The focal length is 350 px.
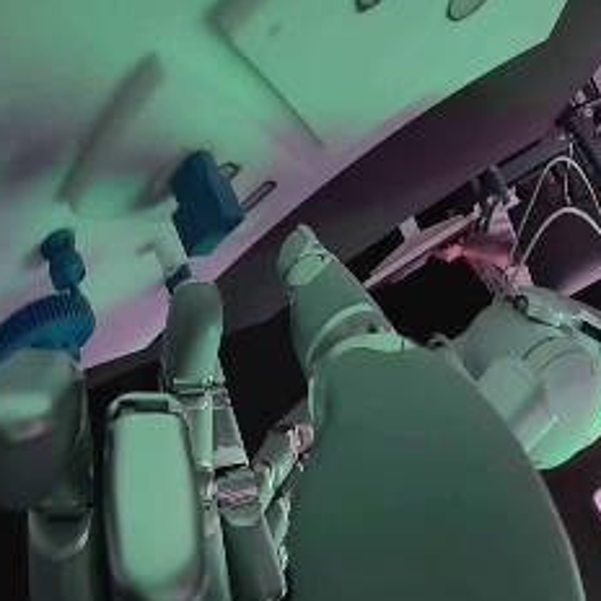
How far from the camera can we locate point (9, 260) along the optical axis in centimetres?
10.2

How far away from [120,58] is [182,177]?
0.045 meters

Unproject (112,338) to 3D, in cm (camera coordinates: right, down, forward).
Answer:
(-14.1, 1.7, 24.2)

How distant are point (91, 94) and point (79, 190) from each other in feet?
0.094

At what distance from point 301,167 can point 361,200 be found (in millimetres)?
161

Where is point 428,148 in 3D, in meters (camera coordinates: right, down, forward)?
(0.111, -0.111, 0.296)

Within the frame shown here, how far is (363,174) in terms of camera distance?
27.5 cm

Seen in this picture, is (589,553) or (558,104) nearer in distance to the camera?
(558,104)

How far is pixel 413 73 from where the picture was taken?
0.509 feet

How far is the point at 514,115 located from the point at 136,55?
379 millimetres

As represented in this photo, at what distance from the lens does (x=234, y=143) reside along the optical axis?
0.435 ft

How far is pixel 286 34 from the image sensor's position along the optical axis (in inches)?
3.78

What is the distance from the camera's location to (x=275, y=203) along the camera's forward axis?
21.1 cm

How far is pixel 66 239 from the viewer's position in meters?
0.114

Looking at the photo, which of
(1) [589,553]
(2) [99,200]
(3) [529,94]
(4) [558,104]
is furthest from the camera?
(1) [589,553]

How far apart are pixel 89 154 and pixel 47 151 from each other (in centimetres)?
1.3

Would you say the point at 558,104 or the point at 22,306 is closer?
the point at 22,306

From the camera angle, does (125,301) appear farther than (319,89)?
Yes

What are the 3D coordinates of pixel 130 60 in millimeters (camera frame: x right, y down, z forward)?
(-42, -52, 80)

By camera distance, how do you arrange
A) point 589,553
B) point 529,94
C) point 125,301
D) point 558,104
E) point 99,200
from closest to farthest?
point 99,200 → point 125,301 → point 529,94 → point 558,104 → point 589,553

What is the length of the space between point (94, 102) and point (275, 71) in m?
0.055

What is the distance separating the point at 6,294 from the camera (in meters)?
0.113

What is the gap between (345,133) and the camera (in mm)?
177
